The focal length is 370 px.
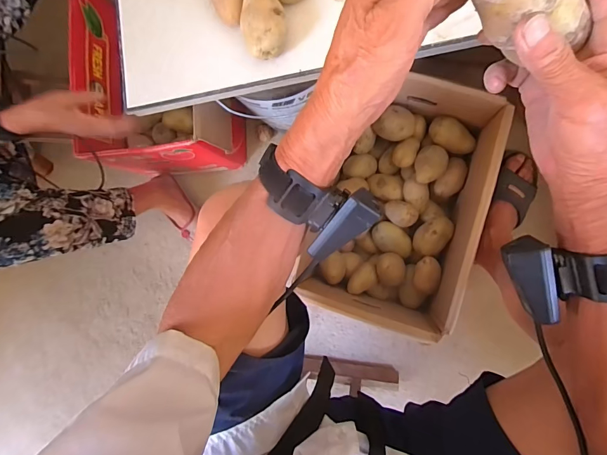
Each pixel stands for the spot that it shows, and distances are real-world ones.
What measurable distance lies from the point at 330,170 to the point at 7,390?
1.288 metres

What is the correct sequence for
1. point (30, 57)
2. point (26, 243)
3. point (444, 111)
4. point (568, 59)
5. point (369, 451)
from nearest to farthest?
point (568, 59) < point (369, 451) < point (26, 243) < point (444, 111) < point (30, 57)

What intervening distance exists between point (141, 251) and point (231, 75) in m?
0.640

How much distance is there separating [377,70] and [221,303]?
0.717 ft

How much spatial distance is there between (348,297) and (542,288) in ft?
1.423

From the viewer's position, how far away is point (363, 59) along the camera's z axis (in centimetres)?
22.6

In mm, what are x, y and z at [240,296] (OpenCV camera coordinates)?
(-54, 59, 318)

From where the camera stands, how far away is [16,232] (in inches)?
23.16

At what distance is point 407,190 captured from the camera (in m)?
0.729

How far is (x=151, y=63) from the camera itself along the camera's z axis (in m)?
0.531

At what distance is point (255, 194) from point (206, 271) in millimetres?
79

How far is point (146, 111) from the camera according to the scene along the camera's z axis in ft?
1.759

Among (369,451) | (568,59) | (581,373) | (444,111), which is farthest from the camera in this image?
(444,111)

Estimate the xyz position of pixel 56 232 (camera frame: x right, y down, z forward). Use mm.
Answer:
(-419, 9, 632)

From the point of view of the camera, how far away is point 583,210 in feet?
0.871

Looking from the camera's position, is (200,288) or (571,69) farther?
(200,288)

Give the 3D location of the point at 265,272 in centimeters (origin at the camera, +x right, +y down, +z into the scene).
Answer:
(-3.2, 3.8, 31.5)

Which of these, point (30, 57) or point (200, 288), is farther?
point (30, 57)

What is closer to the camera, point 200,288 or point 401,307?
point 200,288

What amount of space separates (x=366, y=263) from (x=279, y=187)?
1.633 ft

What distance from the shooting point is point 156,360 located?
290mm

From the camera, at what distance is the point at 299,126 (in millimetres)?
263

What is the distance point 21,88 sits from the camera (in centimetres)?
91.9
